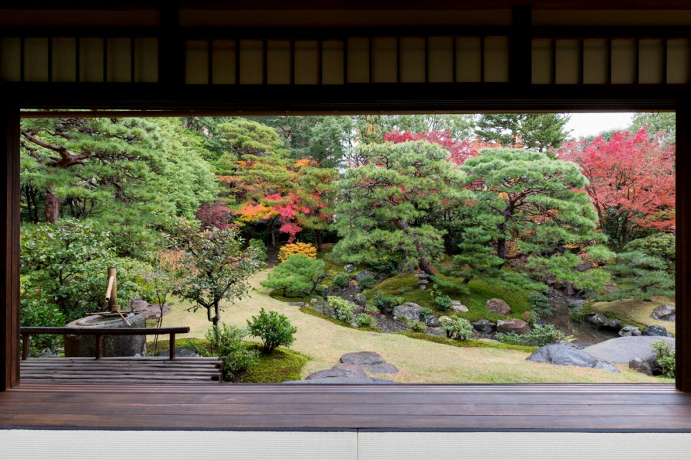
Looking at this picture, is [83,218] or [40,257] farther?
[83,218]

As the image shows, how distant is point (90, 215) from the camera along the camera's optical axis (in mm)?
5418

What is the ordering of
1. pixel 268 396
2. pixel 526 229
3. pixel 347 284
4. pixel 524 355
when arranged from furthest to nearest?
pixel 347 284 > pixel 526 229 > pixel 524 355 > pixel 268 396

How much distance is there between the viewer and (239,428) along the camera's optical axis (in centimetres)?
159

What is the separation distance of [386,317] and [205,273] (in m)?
3.50

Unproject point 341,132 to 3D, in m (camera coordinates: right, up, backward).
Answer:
(-0.10, 2.24, -8.48)

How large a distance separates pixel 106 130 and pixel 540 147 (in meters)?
8.60

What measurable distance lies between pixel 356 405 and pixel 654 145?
7394 millimetres

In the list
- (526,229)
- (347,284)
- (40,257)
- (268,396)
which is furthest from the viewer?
(347,284)

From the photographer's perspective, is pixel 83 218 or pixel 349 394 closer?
pixel 349 394

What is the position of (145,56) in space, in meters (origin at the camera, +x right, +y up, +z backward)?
(-1.12, 0.97, -2.06)

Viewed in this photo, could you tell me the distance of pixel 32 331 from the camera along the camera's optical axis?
3051 mm

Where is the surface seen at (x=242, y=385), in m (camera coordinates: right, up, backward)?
(-0.60, -0.90, -2.13)

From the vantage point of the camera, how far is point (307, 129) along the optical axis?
9156 millimetres

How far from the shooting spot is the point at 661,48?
2.04m

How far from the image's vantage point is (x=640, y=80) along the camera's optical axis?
204cm

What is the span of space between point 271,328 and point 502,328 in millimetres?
3965

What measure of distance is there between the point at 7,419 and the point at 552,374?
15.4 ft

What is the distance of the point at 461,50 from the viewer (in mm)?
2059

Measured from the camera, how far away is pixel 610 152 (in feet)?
21.5

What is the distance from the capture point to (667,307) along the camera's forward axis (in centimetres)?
613

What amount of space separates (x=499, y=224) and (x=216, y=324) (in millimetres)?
4850

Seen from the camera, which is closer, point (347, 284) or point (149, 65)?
point (149, 65)
